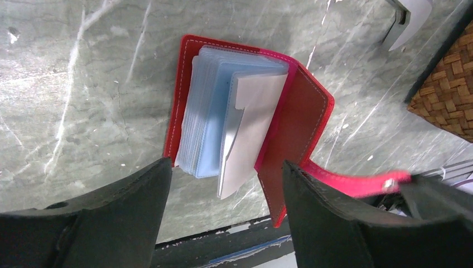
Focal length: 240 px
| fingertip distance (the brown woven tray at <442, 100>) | 0.259 meters |
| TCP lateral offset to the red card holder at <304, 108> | 0.049 meters right |
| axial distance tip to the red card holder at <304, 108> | 0.028 meters |
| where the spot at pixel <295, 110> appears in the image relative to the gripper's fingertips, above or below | above |
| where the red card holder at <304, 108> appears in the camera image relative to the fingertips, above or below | above |
